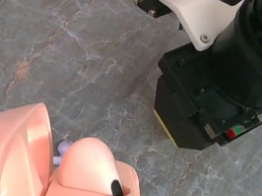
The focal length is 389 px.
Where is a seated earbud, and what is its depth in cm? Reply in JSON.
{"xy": [88, 161], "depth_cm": 8.1}
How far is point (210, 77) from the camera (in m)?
0.245
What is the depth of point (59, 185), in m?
0.081
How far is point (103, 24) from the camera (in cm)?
38.0
